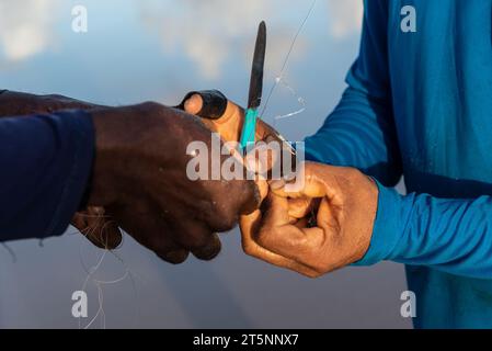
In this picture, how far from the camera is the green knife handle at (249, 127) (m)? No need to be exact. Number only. 0.95
